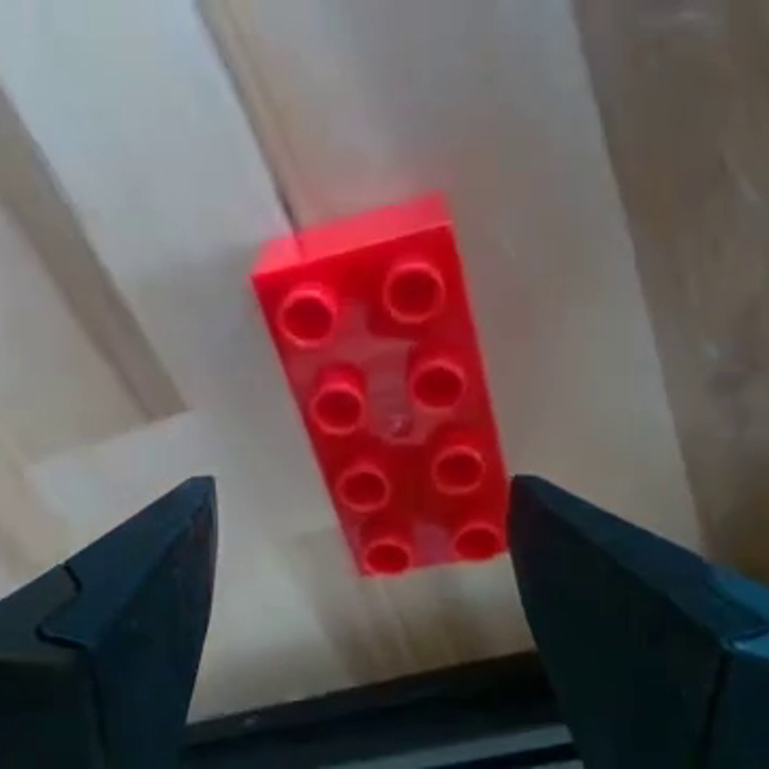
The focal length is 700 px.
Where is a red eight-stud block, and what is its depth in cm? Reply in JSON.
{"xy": [389, 385], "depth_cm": 11.2}
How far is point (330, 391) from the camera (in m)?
0.110
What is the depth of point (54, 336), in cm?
13.7
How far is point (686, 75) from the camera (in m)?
0.103
